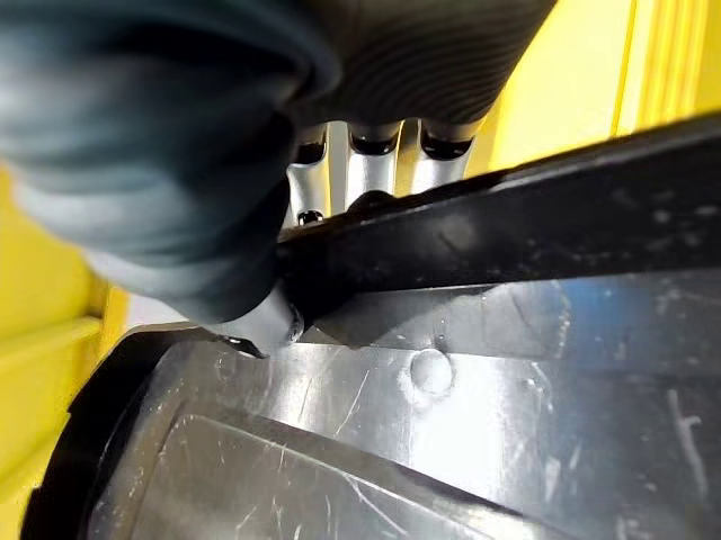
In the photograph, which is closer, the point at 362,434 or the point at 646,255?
the point at 646,255

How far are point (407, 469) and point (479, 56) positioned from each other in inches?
3.37

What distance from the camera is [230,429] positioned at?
0.120 metres

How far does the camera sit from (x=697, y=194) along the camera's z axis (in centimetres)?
5.4

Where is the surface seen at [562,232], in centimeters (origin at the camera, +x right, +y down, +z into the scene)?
(4.2, -1.0, 6.8)

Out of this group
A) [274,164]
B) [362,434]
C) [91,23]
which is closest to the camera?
[91,23]

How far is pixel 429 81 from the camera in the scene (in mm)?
70

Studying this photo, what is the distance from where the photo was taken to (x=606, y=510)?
0.058 metres

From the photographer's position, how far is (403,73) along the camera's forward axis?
2.63 inches

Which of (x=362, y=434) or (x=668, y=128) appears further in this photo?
(x=362, y=434)

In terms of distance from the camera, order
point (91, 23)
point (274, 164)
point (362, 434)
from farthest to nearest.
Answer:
point (362, 434)
point (274, 164)
point (91, 23)

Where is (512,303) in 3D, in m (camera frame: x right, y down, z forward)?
(0.037, 0.004, 0.079)

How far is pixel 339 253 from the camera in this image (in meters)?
0.097

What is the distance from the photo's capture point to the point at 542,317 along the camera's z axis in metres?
0.074

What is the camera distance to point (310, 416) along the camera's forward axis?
102mm

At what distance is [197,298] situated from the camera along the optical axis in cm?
7.2

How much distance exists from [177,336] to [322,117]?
0.128 meters

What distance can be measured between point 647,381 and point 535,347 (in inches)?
0.71

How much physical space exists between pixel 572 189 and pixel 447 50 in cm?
3.3

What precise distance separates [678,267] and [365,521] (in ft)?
0.266

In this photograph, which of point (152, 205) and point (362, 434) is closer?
point (152, 205)

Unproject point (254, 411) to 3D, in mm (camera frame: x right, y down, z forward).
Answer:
(-29, 41, 116)
